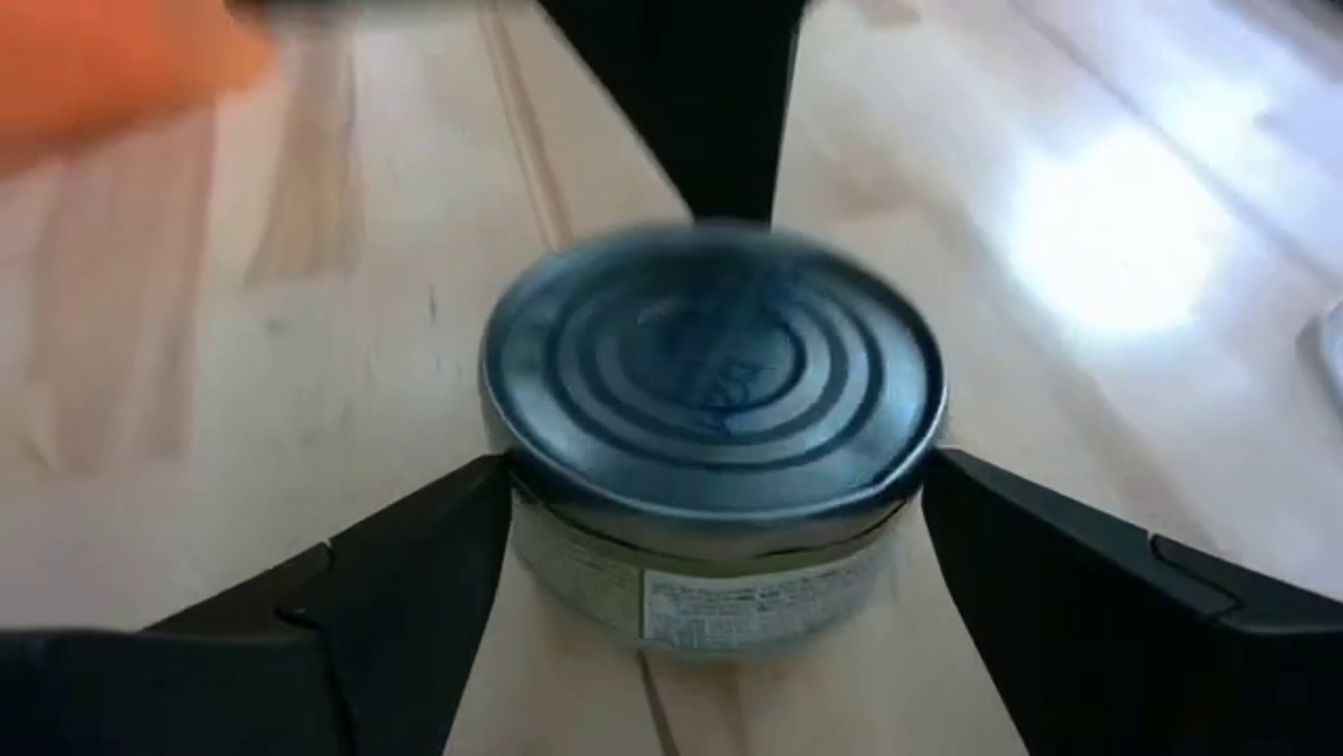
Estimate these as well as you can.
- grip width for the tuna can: 6.8 cm.
